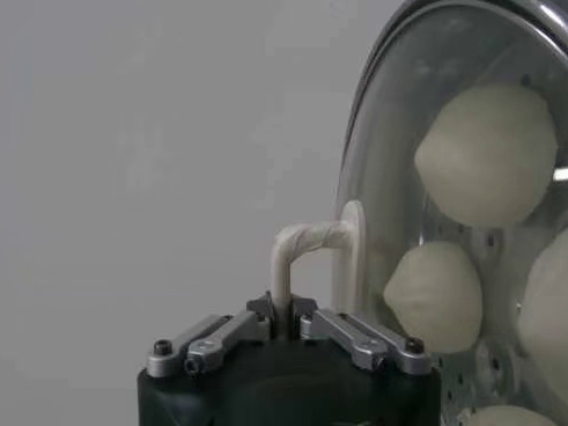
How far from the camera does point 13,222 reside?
497 millimetres

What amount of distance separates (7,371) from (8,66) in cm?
42.3

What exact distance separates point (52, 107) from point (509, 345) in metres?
0.585

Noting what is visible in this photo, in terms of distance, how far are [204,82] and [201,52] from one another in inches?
1.77

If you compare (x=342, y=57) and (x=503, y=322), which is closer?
(x=503, y=322)

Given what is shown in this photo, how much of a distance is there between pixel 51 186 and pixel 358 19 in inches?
19.64

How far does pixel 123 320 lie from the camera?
507mm

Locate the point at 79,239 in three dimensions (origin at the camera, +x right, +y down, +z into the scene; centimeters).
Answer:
(-28.4, 3.6, 50.6)

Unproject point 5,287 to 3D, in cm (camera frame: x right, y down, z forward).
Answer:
(-38.3, 10.2, 49.2)

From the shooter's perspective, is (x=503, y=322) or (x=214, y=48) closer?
(x=503, y=322)

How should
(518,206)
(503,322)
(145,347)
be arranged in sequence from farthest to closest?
1. (145,347)
2. (503,322)
3. (518,206)

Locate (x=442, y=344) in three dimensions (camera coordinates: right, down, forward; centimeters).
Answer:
(10.8, 9.0, 26.6)

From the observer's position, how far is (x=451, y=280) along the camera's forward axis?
258 mm

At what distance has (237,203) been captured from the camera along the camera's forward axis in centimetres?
53.0

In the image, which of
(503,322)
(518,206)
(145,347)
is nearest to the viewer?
(518,206)

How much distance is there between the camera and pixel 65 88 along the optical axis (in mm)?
515

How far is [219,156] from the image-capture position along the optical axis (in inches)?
20.92

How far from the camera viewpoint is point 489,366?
25.8 cm

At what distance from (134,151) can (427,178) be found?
40.8 centimetres

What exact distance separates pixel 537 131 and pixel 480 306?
0.372 ft

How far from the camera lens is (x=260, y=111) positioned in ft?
1.774

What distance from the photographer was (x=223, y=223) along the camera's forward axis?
20.75 inches

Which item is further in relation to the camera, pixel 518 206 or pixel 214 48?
pixel 214 48
